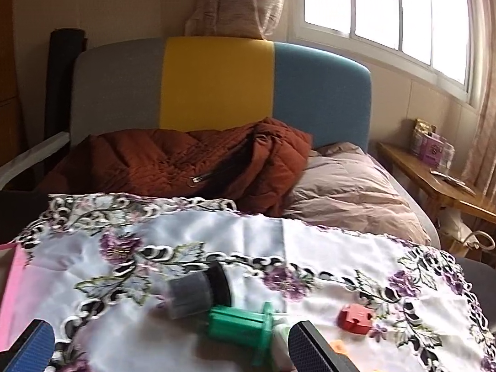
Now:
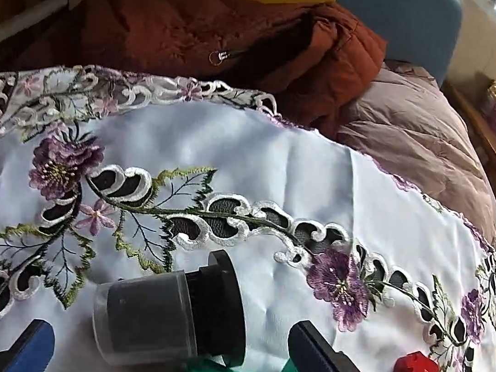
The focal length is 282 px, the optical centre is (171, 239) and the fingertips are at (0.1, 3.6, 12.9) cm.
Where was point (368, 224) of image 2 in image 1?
[297, 252]
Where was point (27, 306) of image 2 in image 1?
[119, 307]
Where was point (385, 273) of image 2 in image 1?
[314, 274]
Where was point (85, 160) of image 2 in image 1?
[132, 244]
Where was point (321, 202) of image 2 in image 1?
[265, 247]
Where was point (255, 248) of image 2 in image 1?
[232, 272]
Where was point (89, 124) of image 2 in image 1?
[128, 227]
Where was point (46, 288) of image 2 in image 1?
[128, 298]
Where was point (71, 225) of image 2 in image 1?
[134, 272]
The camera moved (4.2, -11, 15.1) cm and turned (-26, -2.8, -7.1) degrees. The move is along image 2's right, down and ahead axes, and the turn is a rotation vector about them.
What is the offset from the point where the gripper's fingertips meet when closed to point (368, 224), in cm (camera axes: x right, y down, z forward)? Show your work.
In image 1: (297, 252)
Lens distortion: too large to triangulate
Depth ≈ 19.3 cm
Right of the camera ≈ 16.5 cm
Down from the camera ≈ -1.3 cm
From the fingertips = (right, down, depth) - fingertips = (16.5, -1.3, 19.3) - (0.1, 3.6, 12.9) = (16.4, -4.9, 6.4) cm
Between the fingers? no
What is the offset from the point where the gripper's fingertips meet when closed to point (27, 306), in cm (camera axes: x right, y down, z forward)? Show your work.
In image 1: (119, 307)
Lens distortion: large, but it mostly cancels out here
Corrected for the turn = (119, 307) rotated by (26, 2.8, 7.1) degrees = (133, 171)
Parallax in y = 171 - 306 = -135 px
Pixels from centre = 171 - 239 = -68 px
Depth = (focal length * move down - pixels from centre * move ahead) / parallax = (282 * (-11) - (-68) * 15.1) / (-135) = (-3102 - (-1026.8)) / (-135) = -2075.2 / (-135) = 15.4 cm
Right of the camera ≈ -8.9 cm
Down from the camera ≈ 4.1 cm
From the fingertips = (right, down, depth) - fingertips = (-8.9, 4.1, 15.4) - (0.1, 3.6, 12.9) = (-9.0, 0.5, 2.5) cm
Between the fingers? no
